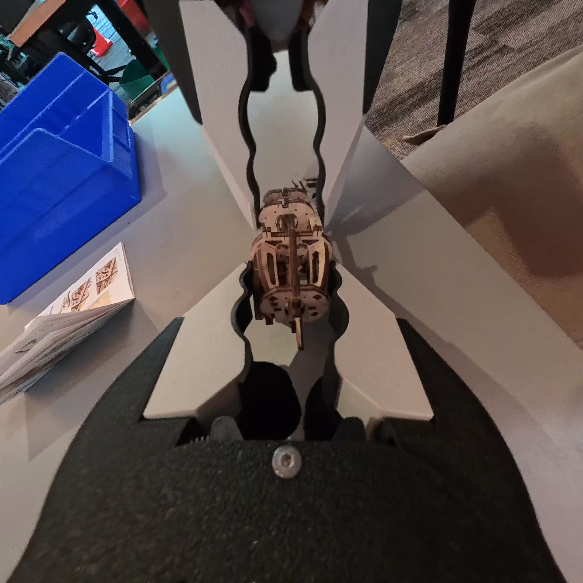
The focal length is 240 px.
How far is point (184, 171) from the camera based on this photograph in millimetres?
288

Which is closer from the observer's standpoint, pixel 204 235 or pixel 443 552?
pixel 443 552

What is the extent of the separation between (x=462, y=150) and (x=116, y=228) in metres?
0.380

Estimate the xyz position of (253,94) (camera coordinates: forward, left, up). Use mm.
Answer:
(290, 45, 234)

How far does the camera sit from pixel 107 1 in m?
0.984

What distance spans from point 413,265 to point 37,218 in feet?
1.250

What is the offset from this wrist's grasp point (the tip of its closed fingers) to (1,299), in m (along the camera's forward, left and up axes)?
(0.186, 0.402, -0.025)

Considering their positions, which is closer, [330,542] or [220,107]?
[330,542]

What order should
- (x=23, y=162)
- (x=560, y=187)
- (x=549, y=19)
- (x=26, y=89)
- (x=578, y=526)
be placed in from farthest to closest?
(x=549, y=19), (x=26, y=89), (x=23, y=162), (x=560, y=187), (x=578, y=526)

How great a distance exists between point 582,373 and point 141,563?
0.526 feet

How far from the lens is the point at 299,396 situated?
146 millimetres

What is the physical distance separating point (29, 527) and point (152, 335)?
0.553 ft

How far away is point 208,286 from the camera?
20.7 cm

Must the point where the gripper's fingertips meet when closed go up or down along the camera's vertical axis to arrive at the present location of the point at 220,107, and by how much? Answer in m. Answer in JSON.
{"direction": "up", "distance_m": 0.072}

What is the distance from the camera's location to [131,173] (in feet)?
0.930

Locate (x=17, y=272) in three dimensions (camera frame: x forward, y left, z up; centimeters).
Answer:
(31.7, 35.5, 2.4)

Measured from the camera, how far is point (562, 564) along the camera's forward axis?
0.088 metres

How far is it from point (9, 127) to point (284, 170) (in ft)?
1.407

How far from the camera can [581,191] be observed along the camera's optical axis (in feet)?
0.560

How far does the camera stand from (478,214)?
19.5 centimetres

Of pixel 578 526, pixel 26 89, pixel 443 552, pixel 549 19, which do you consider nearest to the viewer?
pixel 443 552

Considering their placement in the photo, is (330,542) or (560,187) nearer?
(330,542)

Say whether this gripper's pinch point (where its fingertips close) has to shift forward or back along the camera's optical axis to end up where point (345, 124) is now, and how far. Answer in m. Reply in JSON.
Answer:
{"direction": "back", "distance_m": 0.032}

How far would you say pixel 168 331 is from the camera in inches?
3.43

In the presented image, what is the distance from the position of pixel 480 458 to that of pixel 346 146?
13.4 centimetres

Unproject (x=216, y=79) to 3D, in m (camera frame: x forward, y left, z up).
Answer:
(0.109, 0.033, 0.094)

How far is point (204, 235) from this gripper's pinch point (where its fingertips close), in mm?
122
